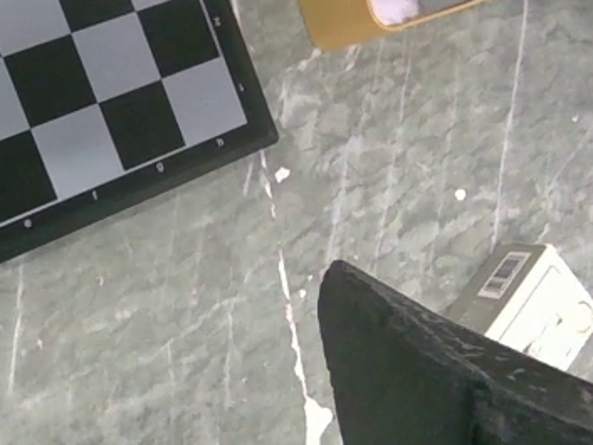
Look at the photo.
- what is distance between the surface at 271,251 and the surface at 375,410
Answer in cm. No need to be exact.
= 25
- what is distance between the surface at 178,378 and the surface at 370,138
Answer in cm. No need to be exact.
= 16
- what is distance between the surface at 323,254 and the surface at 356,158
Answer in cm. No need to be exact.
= 5
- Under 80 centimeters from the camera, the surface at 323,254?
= yes
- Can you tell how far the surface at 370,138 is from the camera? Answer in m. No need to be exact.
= 0.39
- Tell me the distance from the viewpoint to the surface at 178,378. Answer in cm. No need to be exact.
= 34
